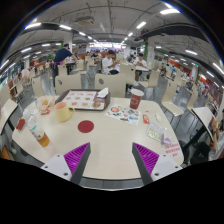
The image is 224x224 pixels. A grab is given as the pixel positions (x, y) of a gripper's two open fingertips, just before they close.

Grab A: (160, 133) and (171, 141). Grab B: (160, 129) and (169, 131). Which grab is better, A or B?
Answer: A

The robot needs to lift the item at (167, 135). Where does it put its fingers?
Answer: [[159, 138], [171, 142]]

